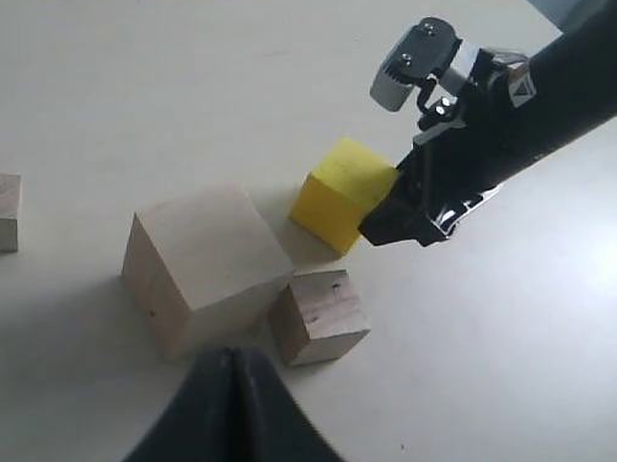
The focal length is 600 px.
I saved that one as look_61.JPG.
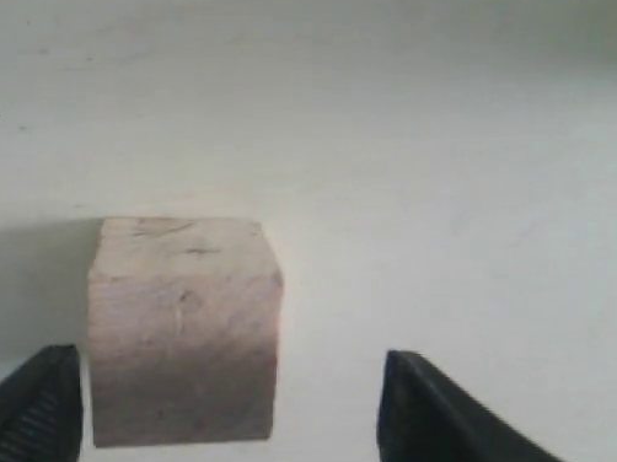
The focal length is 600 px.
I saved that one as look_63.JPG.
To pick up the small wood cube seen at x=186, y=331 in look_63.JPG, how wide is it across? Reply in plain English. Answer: Somewhere near 3.7 centimeters.
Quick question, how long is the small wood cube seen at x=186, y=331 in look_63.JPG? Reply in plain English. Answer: Roughly 5.3 centimeters.
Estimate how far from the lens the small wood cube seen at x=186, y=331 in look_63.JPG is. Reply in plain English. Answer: I'd say 11.9 centimeters.
